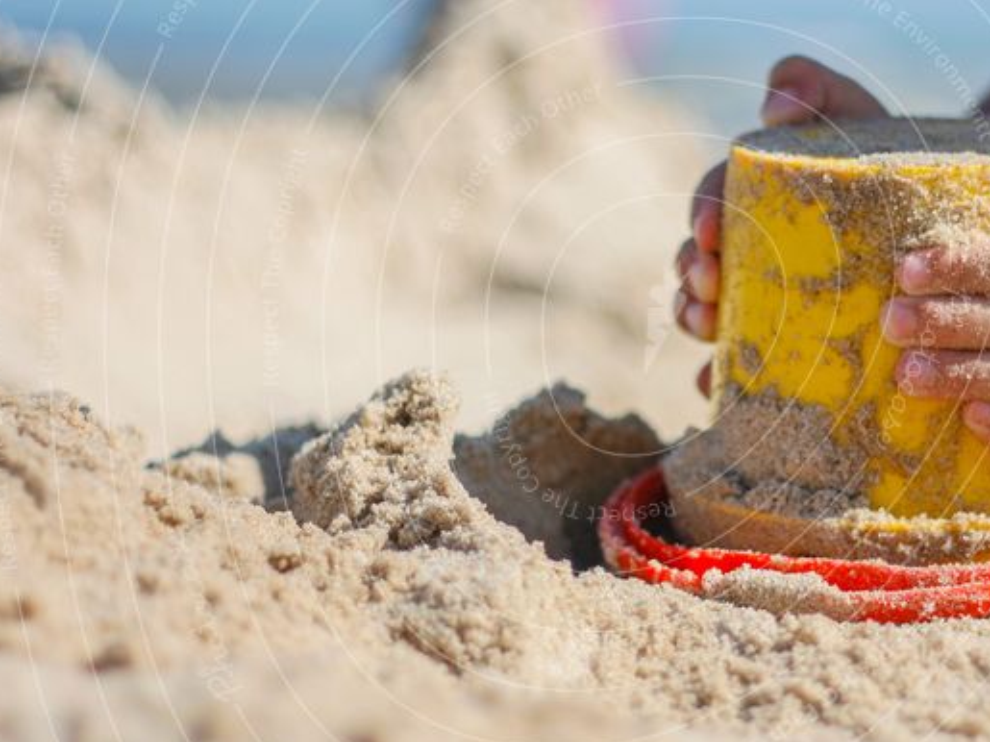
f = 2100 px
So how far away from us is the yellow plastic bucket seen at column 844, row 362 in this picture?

The yellow plastic bucket seen at column 844, row 362 has a depth from the camera of 59.1 centimetres.

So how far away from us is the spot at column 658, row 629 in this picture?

The spot at column 658, row 629 has a depth from the camera of 55.0 centimetres.

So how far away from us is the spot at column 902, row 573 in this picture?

The spot at column 902, row 573 has a depth from the camera of 57.6 centimetres.

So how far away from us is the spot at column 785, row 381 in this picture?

The spot at column 785, row 381 has a depth from the camera of 60.5 centimetres.

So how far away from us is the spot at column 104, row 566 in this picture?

The spot at column 104, row 566 has a depth from the camera of 48.6 centimetres.

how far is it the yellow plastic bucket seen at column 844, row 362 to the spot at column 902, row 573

From the yellow plastic bucket seen at column 844, row 362 to the spot at column 902, row 573 it is 6.2 centimetres.

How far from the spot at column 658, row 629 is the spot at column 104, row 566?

From the spot at column 104, row 566 to the spot at column 658, row 629 it is 14.5 centimetres.

